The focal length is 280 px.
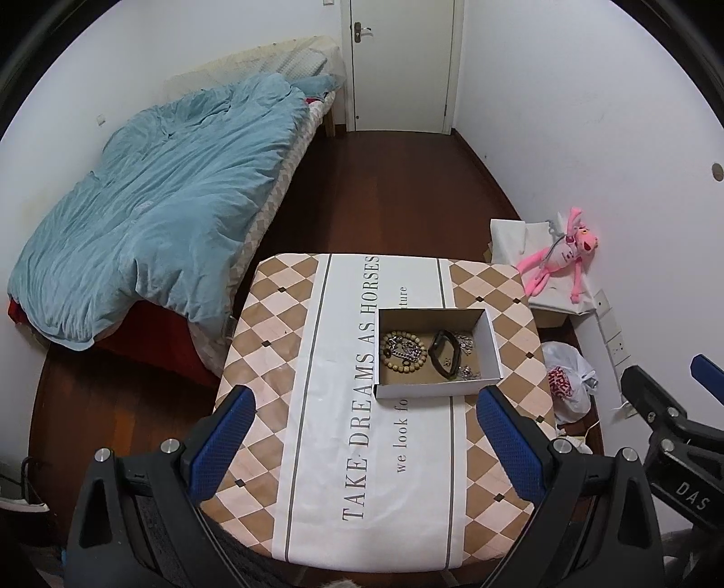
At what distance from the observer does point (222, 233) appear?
50.7 centimetres

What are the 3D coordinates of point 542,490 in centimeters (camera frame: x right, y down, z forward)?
(5.3, 5.4, 5.6)

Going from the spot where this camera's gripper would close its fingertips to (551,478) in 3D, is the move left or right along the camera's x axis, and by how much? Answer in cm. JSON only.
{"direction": "right", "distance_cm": 5.6}

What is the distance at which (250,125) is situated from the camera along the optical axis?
81.7 cm

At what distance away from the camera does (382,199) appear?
1454mm

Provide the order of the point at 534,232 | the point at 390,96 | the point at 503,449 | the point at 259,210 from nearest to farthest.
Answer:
the point at 503,449 < the point at 259,210 < the point at 534,232 < the point at 390,96

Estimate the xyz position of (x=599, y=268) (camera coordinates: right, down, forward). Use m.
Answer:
(0.816, -0.133, 0.696)

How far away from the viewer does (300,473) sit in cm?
34.1

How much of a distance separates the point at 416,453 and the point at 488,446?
11.3cm

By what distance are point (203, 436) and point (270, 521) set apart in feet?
1.165

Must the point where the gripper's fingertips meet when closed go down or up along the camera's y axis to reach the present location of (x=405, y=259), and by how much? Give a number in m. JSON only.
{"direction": "up", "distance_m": 0.135}

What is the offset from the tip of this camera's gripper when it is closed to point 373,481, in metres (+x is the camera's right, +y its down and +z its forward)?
(0.015, 0.209, 0.204)

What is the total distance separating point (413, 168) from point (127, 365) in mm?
1981

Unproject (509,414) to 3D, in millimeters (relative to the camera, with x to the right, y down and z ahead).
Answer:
(54, 39, 87)

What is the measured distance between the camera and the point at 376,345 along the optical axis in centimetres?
38.1

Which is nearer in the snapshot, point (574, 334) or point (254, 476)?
point (254, 476)

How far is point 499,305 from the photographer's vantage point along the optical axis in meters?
0.499

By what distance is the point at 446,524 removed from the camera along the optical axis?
290mm

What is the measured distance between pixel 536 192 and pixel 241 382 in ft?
4.489

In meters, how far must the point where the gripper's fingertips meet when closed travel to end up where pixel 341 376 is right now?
0.310

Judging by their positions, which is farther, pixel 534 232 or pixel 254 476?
pixel 534 232

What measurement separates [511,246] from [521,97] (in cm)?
85.3

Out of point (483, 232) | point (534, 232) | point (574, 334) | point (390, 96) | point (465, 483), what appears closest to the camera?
point (465, 483)

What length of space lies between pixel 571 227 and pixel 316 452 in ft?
3.343

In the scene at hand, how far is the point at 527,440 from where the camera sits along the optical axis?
72 millimetres

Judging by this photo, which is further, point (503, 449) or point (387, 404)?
point (387, 404)

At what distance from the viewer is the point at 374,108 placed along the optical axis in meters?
1.918
